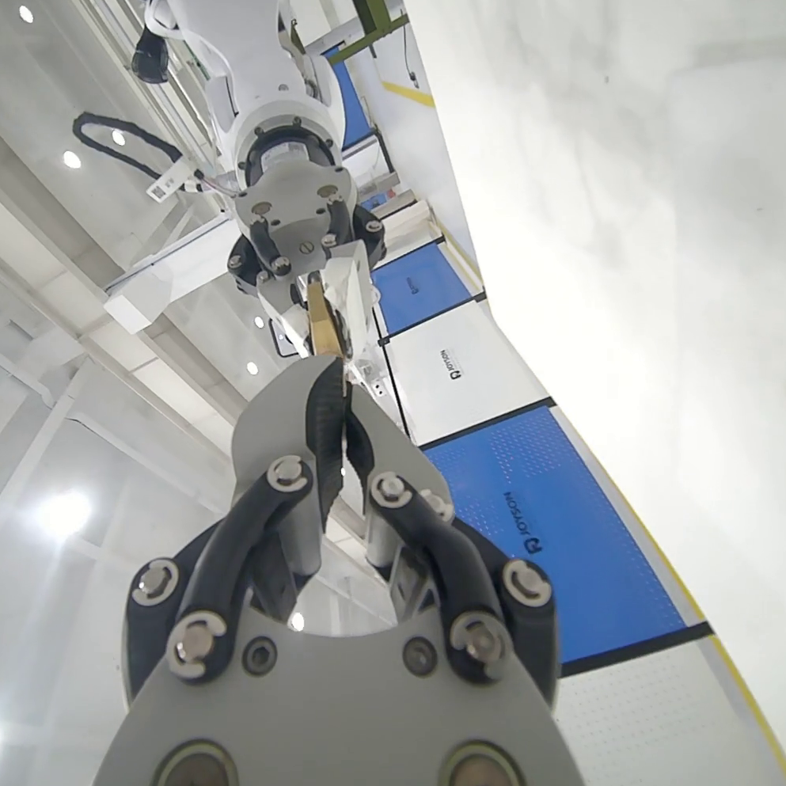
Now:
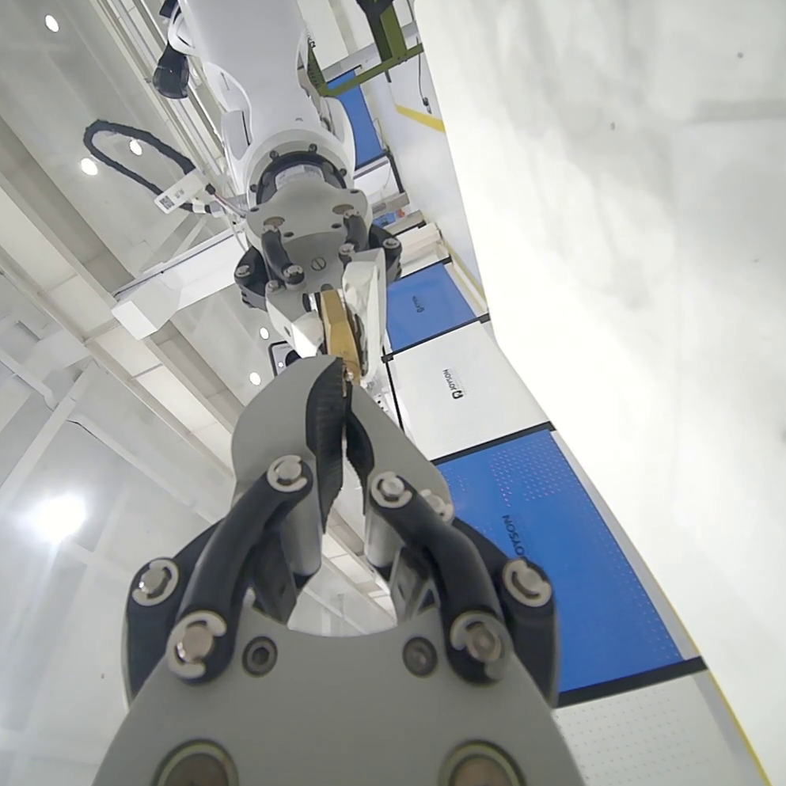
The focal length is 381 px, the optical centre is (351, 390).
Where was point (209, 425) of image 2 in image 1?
[209, 417]
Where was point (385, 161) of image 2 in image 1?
[374, 140]
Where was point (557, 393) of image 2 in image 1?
[558, 367]
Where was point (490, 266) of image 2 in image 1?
[483, 240]
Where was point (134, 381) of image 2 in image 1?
[130, 375]
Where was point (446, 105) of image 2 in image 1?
[433, 78]
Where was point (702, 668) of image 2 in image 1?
[707, 633]
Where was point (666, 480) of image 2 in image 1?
[666, 448]
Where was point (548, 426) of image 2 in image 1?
[548, 401]
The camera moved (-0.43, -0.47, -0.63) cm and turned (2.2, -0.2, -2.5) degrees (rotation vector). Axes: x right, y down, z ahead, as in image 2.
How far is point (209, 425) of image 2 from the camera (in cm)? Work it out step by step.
Match in image 1: (209, 417)
Lens distortion: small
Without the rotation = (209, 417) rotated by (-2.2, 0.2, 2.5) degrees = (209, 425)
Parallax in x = 209 - 209 = 0 px, too small to triangulate
Estimated depth ~ 436.5 cm
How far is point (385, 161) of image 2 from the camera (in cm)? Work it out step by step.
Match in image 1: (374, 140)
Lens distortion: small
Without the rotation = (374, 140) rotated by (-2.2, 0.2, 2.5) degrees = (385, 162)
Parallax in y = 162 - 161 = 1 px, too small to triangulate
Estimated depth ~ 543.0 cm
